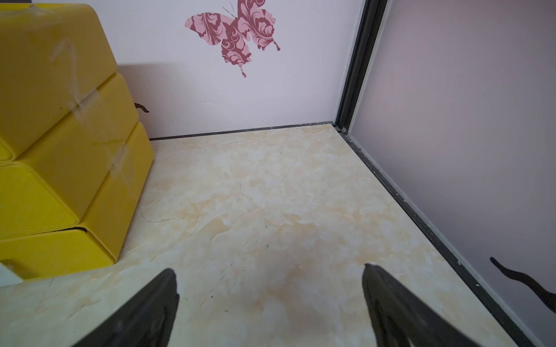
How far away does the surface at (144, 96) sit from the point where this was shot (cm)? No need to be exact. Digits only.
43
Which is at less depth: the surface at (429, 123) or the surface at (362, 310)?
surface at (362, 310)
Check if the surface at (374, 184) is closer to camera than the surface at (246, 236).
No
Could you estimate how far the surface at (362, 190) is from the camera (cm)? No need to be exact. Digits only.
35
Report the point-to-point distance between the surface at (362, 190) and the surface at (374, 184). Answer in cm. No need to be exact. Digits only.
3
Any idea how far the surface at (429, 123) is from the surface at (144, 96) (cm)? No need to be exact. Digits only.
57
